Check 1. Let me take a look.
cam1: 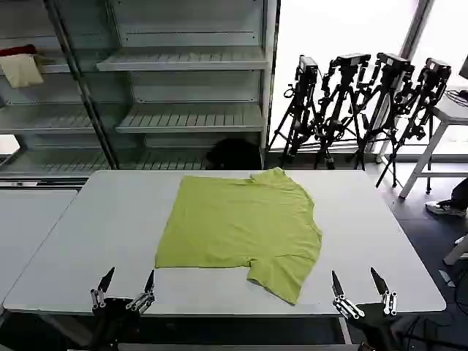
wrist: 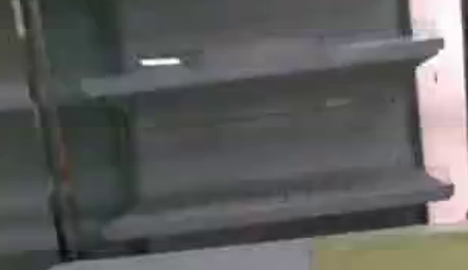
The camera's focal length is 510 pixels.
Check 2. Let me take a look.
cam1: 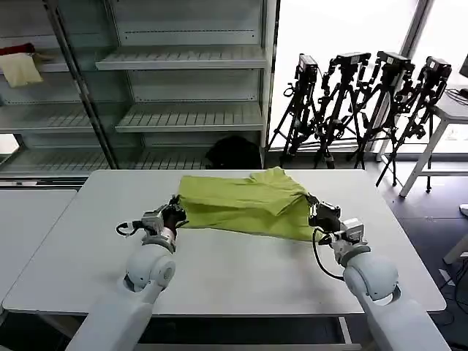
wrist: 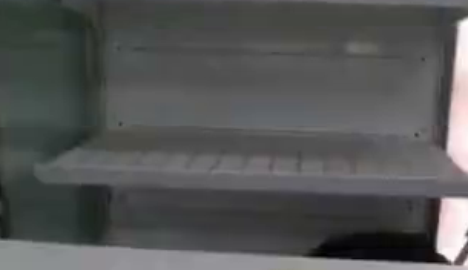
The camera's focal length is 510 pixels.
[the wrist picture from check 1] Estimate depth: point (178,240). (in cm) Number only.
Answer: 162
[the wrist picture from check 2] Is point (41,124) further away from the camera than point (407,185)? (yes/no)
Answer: Yes.
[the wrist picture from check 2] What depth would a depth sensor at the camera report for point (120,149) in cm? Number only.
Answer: 120
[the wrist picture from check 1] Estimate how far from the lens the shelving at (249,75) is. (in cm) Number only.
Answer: 124
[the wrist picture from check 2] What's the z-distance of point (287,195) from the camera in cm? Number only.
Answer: 134
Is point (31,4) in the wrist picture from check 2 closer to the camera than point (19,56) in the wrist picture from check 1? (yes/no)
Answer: Yes.
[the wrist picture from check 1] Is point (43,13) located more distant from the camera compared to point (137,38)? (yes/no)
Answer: No.
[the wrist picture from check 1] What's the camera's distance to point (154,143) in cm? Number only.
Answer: 164
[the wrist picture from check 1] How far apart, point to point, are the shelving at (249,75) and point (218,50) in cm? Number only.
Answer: 43
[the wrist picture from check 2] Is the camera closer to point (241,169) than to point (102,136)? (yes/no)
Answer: Yes.
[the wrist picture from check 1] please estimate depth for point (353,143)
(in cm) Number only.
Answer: 159
